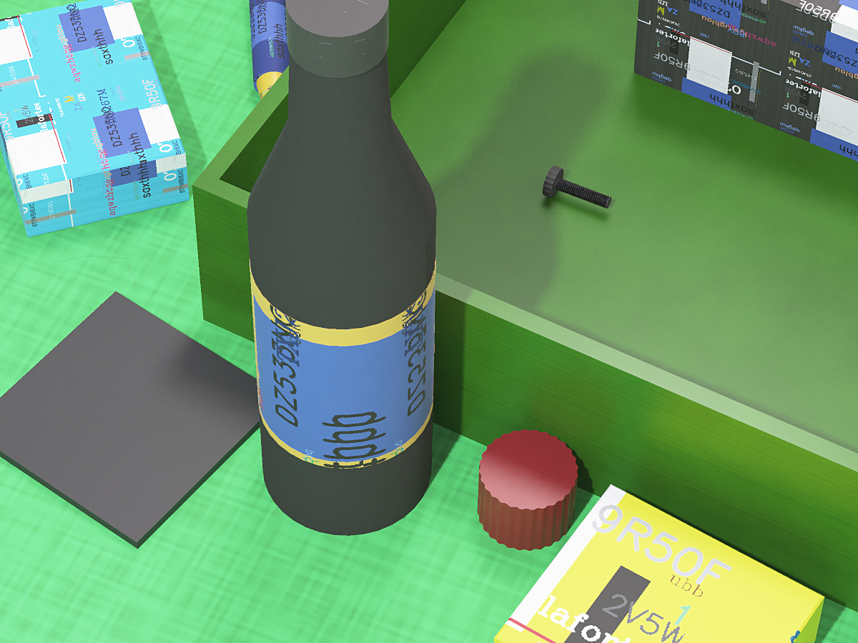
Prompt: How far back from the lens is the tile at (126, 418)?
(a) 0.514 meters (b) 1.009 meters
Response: (b)

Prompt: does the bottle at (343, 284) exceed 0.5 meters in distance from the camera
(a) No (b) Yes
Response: (b)

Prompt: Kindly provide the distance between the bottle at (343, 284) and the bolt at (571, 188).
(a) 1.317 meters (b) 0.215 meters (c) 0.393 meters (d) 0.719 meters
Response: (b)

